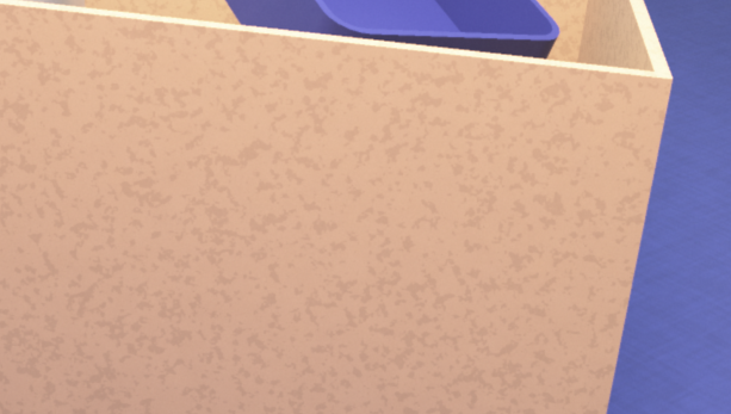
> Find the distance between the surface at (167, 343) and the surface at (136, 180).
~7.8 cm
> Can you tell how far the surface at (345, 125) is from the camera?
~60.9 cm
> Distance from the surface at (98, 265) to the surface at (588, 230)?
~20.9 cm
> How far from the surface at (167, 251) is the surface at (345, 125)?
~9.7 cm
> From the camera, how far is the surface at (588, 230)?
~62.2 cm
